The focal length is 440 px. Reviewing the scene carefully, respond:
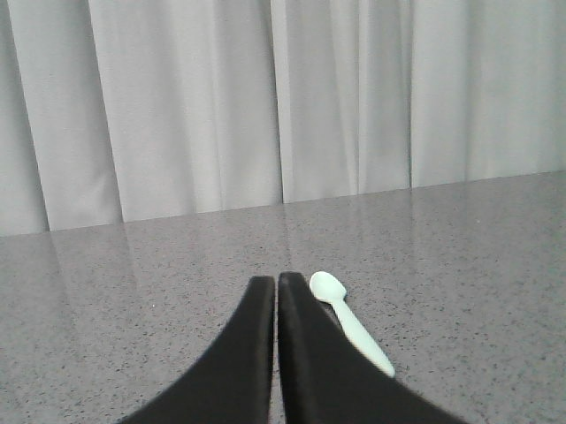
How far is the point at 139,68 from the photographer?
697 mm

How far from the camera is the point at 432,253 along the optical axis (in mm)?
500

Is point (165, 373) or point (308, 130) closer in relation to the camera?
point (165, 373)

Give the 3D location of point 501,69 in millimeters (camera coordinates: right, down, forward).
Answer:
(398, -216, 770)

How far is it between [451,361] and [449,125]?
529mm

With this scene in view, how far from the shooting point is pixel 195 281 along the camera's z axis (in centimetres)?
48.7

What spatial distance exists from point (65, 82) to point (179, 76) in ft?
0.58

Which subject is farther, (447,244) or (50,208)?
(50,208)

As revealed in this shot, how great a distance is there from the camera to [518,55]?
761mm

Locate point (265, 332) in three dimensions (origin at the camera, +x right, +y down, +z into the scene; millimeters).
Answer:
(-2, 28, 87)

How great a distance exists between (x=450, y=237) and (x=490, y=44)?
16.34 inches

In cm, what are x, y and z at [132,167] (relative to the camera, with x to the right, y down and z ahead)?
(-23.6, -4.2, 72.8)

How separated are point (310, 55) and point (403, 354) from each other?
523 mm

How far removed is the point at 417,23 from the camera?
2.359 ft

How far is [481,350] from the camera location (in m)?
0.33

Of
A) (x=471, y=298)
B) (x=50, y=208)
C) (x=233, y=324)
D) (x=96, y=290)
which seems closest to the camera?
(x=233, y=324)

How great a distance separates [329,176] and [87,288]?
0.43 metres

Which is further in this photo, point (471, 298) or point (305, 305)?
point (471, 298)

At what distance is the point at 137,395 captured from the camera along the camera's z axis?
0.31m

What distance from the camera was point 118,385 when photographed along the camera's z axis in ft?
1.07

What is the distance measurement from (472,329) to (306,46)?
511 mm

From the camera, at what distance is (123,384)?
326mm

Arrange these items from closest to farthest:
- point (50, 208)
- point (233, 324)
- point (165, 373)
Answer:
point (233, 324)
point (165, 373)
point (50, 208)
